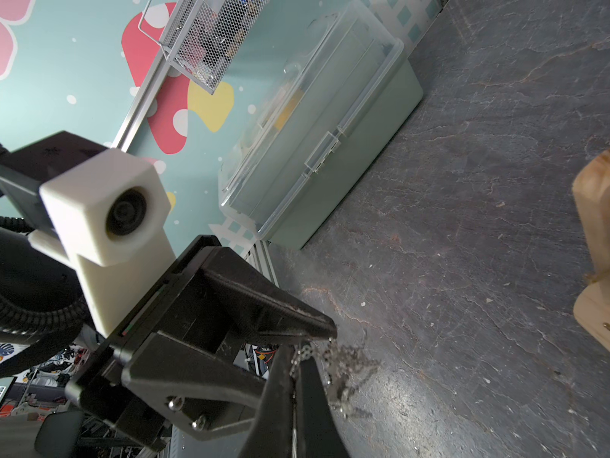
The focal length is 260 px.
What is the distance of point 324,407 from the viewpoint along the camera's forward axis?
70 mm

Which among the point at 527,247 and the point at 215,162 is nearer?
the point at 527,247

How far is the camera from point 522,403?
0.823ft

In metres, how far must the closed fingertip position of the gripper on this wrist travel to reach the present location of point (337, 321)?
0.36

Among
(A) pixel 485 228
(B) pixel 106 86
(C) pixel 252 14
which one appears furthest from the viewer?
(B) pixel 106 86

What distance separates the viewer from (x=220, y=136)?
61.7cm

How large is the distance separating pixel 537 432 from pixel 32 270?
0.39 meters

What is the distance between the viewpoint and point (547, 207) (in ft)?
0.97

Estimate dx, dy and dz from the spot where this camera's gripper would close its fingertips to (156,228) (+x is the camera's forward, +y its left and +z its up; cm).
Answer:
(0.9, 5.9, 4.8)

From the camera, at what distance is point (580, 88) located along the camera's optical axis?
0.32m

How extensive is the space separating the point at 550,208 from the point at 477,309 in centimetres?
12.8

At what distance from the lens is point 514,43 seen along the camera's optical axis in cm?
40.9

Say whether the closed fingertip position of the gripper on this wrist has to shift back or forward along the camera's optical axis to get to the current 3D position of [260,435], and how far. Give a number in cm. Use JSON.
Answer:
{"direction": "back", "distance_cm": 3.5}

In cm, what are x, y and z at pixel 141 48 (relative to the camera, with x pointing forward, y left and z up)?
(50.0, 33.8, 34.7)

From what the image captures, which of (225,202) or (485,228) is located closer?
(485,228)

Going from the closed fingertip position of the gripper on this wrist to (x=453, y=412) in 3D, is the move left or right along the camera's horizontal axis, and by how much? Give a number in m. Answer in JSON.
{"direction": "right", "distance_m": 0.160}

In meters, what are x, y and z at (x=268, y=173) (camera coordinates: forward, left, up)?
(0.492, 0.072, 0.102)

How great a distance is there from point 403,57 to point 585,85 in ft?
0.77

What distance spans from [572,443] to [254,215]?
0.48m

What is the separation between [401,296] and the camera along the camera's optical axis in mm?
378

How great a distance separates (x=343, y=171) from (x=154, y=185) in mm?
447

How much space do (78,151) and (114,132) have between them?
608 millimetres

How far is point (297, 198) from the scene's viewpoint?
506 mm

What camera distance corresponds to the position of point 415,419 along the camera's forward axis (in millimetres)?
304

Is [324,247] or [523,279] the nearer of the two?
[523,279]

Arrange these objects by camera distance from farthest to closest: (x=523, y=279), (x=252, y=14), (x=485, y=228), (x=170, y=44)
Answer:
(x=170, y=44), (x=252, y=14), (x=485, y=228), (x=523, y=279)

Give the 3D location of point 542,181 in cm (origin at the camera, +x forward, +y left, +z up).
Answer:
(31.0, -27.3, 5.1)
